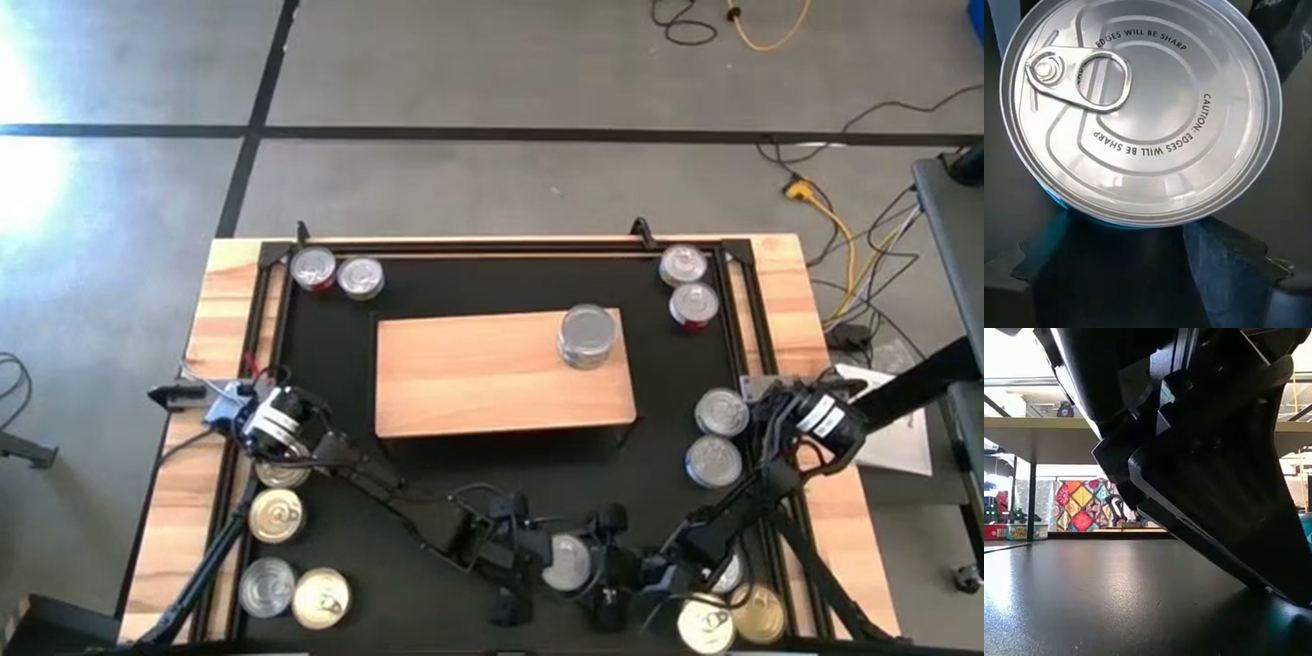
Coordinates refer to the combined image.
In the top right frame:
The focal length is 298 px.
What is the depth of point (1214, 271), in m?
0.08
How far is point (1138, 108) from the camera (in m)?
0.09
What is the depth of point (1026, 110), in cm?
8.3
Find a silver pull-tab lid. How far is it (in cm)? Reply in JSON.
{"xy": [1141, 109], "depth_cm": 8.5}
